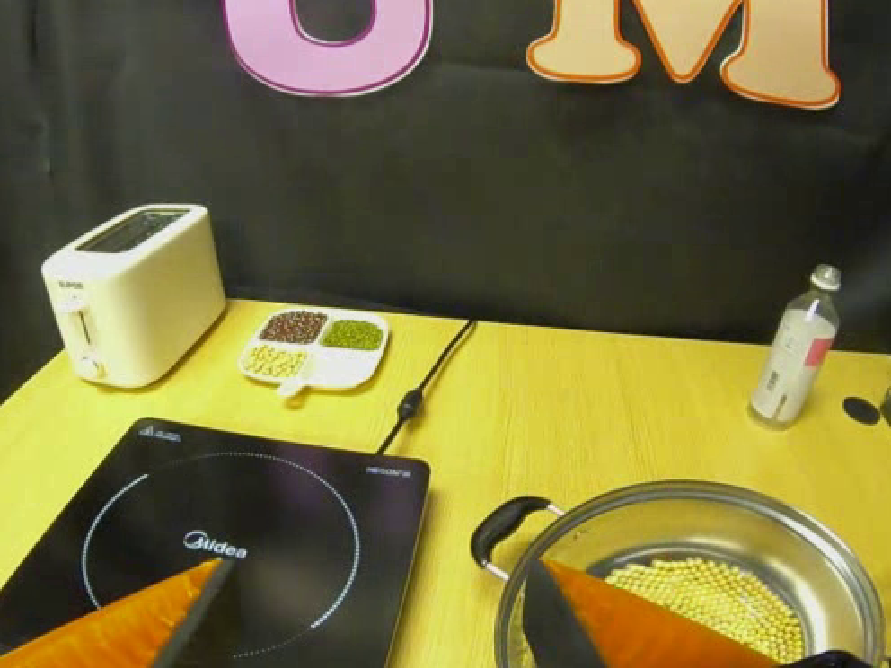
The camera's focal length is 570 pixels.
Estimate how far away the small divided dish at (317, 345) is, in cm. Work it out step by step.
Physical span: about 15.7 cm
Edges: (250, 340), (381, 355)
Apparent span = sqrt((381 - 250)^2 + (355 - 340)^2) = 132 px
Depth = focal length * physical span / apparent span = 570 * 15.7 / 132 = 67.8 cm
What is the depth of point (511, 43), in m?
0.526
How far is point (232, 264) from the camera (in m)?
0.774
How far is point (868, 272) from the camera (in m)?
0.528
